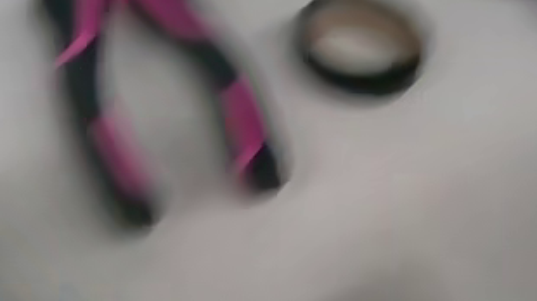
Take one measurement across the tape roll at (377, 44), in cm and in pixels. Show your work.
Real size ≈ 4.1 cm
Edges: (294, 34), (423, 50)
Size in pixels = sqrt((423 - 294)^2 + (50 - 34)^2) = 130 px
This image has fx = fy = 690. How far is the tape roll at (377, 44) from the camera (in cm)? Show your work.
Depth = focal length * real size / size in pixels = 690 * 4.1 / 130 = 21.8 cm
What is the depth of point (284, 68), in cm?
20.5
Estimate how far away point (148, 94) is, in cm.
19.0
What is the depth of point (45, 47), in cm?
19.5
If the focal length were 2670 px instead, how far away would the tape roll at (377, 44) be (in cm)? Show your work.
Depth = focal length * real size / size in pixels = 2670 * 4.1 / 130 = 84.2 cm
